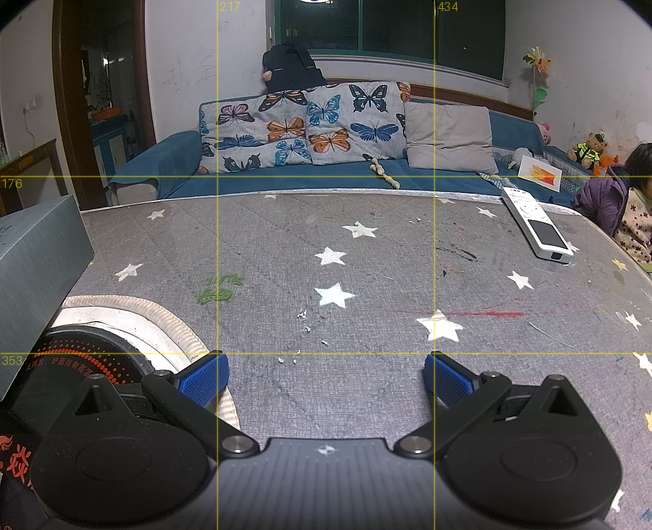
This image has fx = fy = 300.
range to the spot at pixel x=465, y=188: 1.275 m.
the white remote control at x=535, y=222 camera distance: 0.276 m.
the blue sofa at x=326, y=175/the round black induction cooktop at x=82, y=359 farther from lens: The blue sofa.
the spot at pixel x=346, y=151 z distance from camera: 1.491 m.
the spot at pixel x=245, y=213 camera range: 0.303 m.
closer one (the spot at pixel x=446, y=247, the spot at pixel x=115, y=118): The spot at pixel x=446, y=247.
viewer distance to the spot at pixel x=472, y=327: 0.177 m.
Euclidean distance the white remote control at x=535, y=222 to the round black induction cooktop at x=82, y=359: 0.436 m.
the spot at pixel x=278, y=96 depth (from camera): 1.390 m.
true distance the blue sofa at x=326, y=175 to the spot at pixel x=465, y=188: 0.654 m.
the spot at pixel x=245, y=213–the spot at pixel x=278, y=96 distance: 1.420 m.
